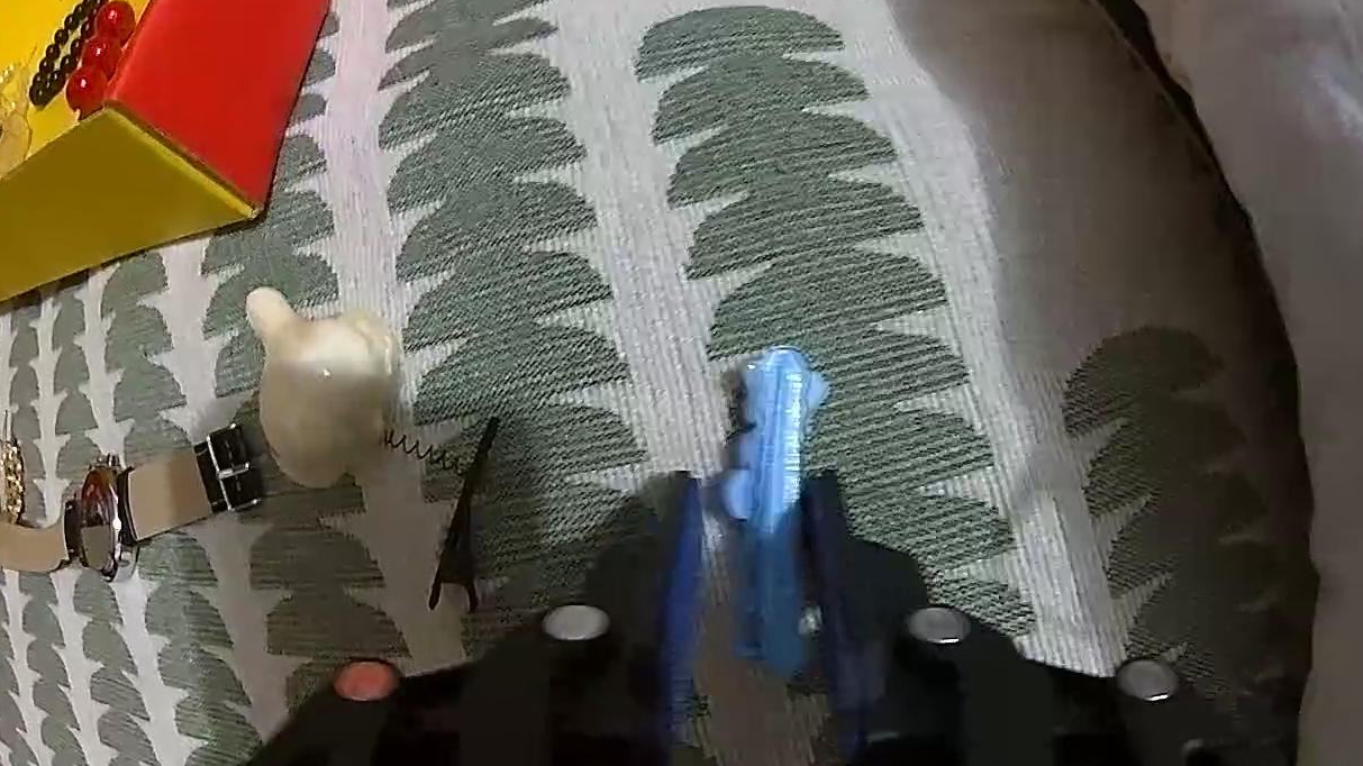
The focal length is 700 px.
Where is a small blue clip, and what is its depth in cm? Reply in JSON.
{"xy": [762, 493], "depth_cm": 11.8}
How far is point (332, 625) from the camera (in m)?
0.127
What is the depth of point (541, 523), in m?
0.125
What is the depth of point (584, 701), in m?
0.068
